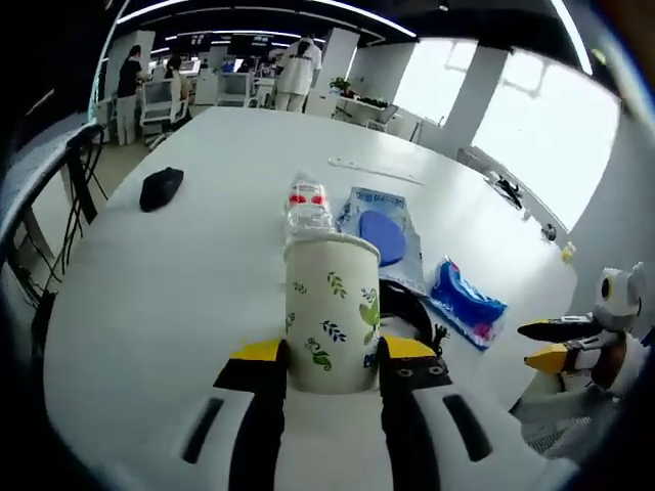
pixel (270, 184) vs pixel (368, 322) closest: pixel (368, 322)
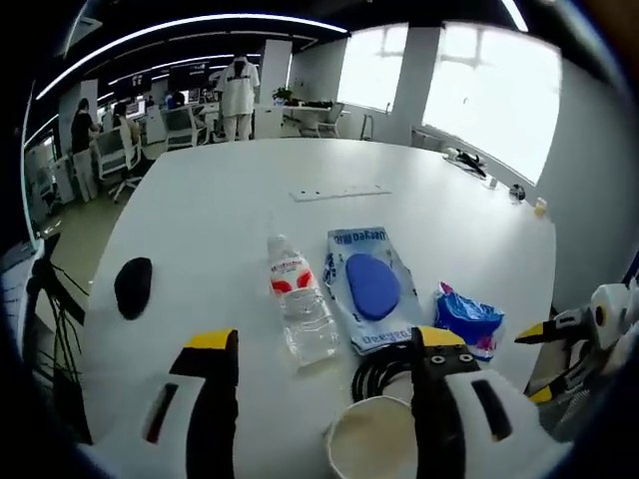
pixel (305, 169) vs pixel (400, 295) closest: pixel (400, 295)
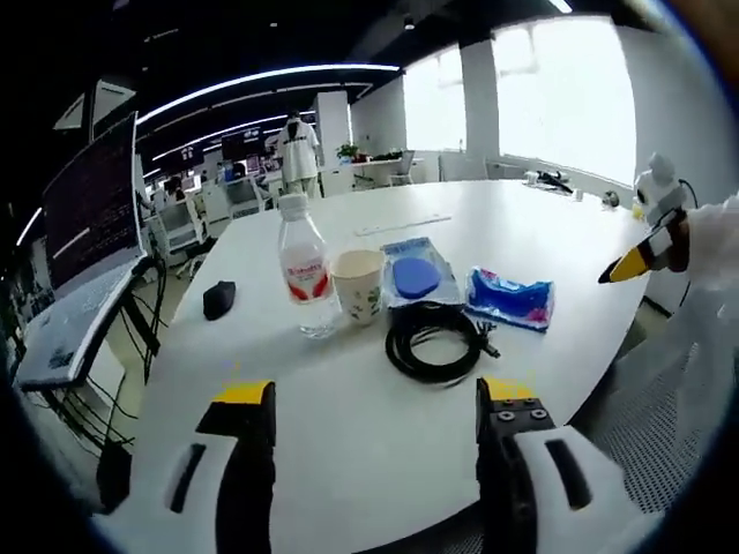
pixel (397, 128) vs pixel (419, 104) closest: pixel (419, 104)
